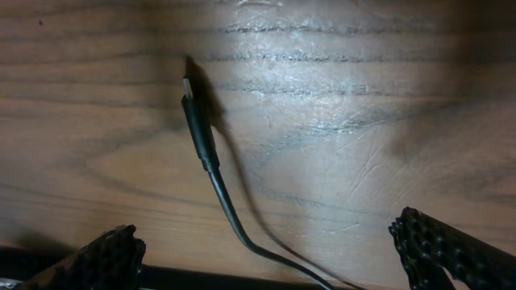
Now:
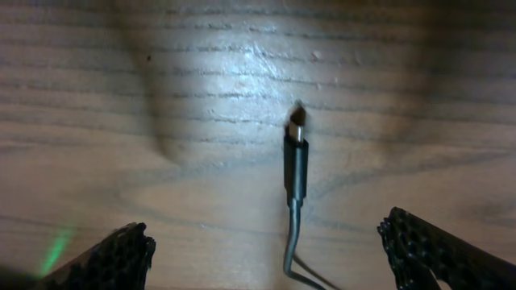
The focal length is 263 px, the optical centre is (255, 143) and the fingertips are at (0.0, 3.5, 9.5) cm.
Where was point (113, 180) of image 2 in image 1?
[74, 150]
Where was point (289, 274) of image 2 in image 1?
[266, 255]
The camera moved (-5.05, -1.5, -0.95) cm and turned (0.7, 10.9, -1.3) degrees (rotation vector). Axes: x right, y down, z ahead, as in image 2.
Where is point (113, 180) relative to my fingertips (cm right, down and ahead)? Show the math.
Same point in image 1: (74, 150)
Lens distortion: small
Without the rotation = (74, 150) rotated by (-0.7, -10.9, 1.3) degrees = (-12, 149)
Disparity in x = -12 − 113 = -125 px
Pixels from centre = -12 − 255 = -267 px
Depth = (focal length × move right − pixels from centre × move ahead) / disparity = (263 × (-5.05) − (-267) × (-0.95)) / (-125) = (-1328.15 − 253.65) / (-125) = -1581.8 / (-125) = 12.7 cm
Right of the camera = (x − centre x) × depth / focal length = (113 − 255) × 12.7 / 263 = -6.9 cm
Down from the camera = (y − centre y) × depth / focal length = (180 − 143) × 12.7 / 263 = 1.8 cm
From the fingertips = (right, down, depth) − fingertips = (-6.9, 1.8, 12.7) − (0.0, 3.5, 9.5) = (-6.9, -1.7, 3.2) cm
Between the fingers? no
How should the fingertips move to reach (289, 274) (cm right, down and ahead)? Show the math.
Same point in image 1: (266, 255)
Lens distortion: small
Without the rotation = (266, 255) rotated by (-0.7, -10.9, 1.3) degrees = (213, 260)
Disparity in x = 213 − 289 = -76 px
Pixels from centre = 213 − 255 = -42 px
Depth = (focal length × move right − pixels from centre × move ahead) / disparity = (263 × (-5.05) − (-42) × (-0.95)) / (-76) = (-1328.15 − 39.9) / (-76) = -1368.05 / (-76) = 18.0 cm
Right of the camera = (x − centre x) × depth / focal length = (289 − 255) × 18.0 / 263 = 2.3 cm
Down from the camera = (y − centre y) × depth / focal length = (274 − 143) × 18.0 / 263 = 9.0 cm
From the fingertips = (right, down, depth) − fingertips = (2.3, 9.0, 18.0) − (0.0, 3.5, 9.5) = (2.3, 5.5, 8.5) cm
Between the fingers? no
